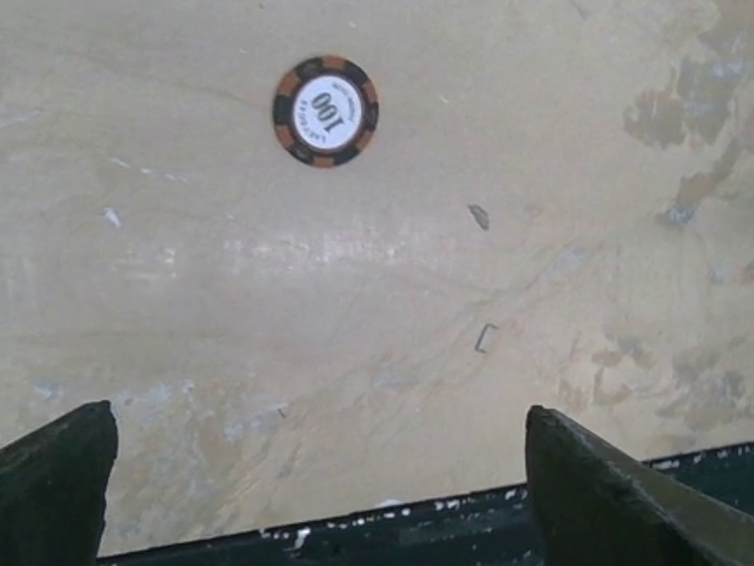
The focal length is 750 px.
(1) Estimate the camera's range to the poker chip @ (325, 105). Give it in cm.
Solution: Looks like 27.1 cm.
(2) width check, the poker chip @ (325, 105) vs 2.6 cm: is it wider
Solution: yes
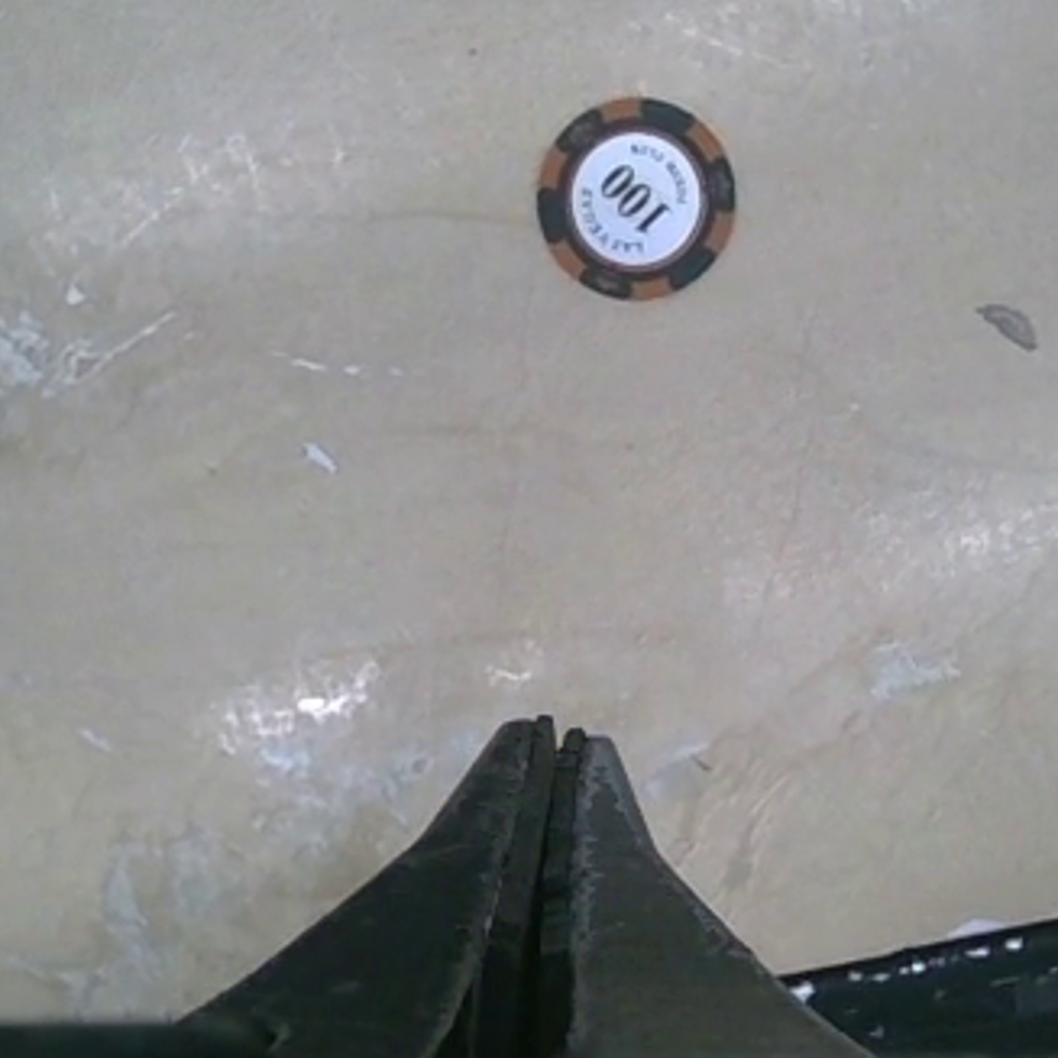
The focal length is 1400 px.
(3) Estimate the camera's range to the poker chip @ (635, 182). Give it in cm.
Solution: Looks like 27.9 cm.
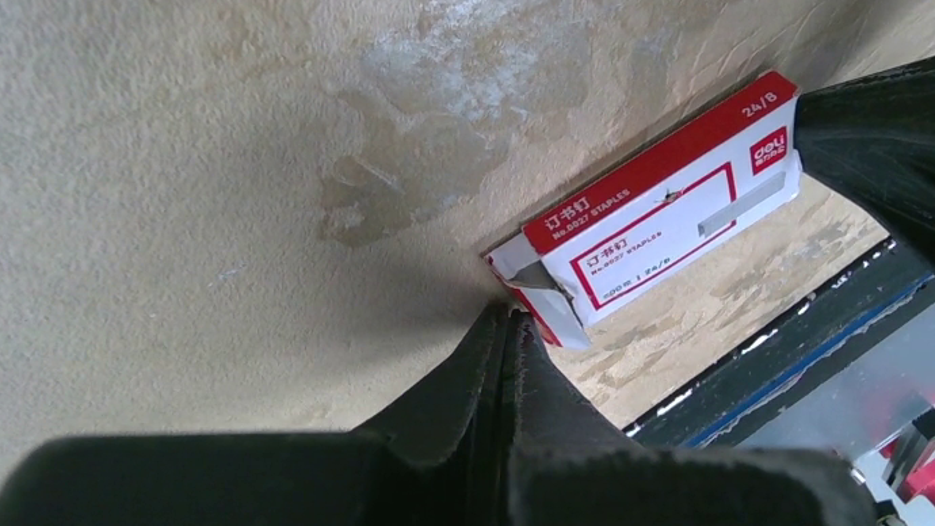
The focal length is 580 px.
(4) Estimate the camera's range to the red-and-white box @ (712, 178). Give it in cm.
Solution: Looks like 13.2 cm.
